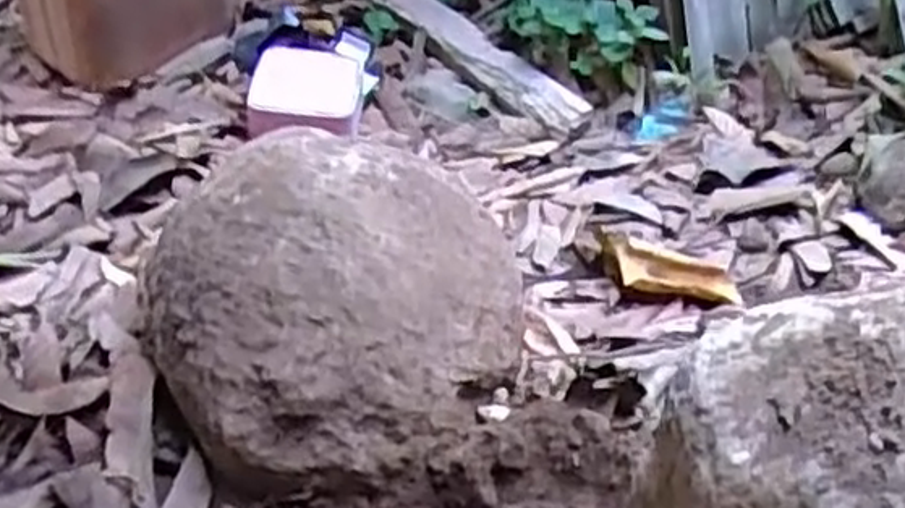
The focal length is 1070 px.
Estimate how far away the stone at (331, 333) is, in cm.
74.2
